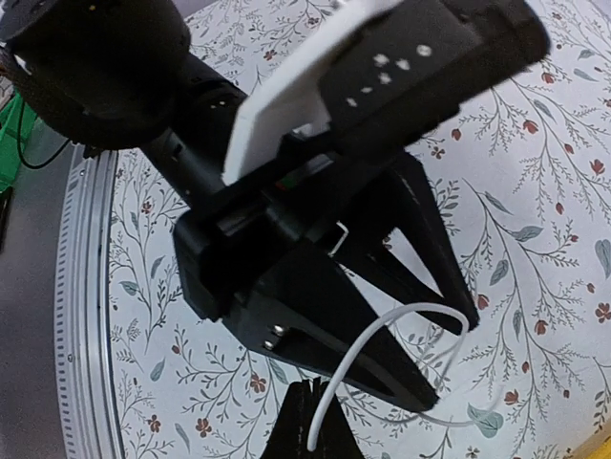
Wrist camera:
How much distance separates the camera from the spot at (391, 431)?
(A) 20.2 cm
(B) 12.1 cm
(A)
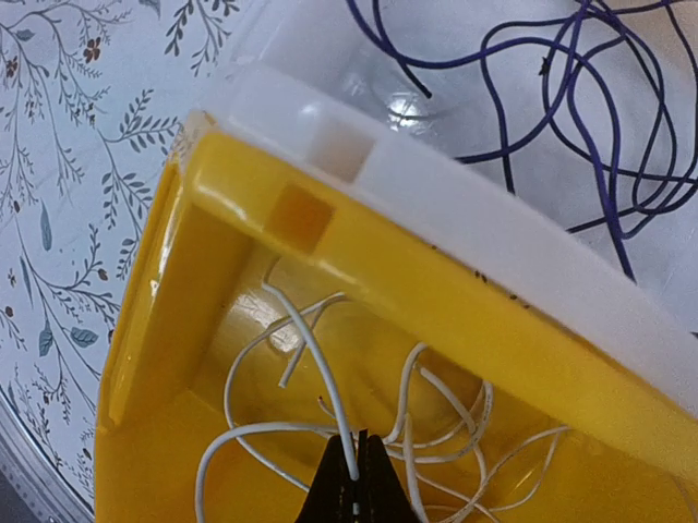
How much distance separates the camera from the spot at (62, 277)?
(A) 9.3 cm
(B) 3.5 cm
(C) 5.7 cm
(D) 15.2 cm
(D)
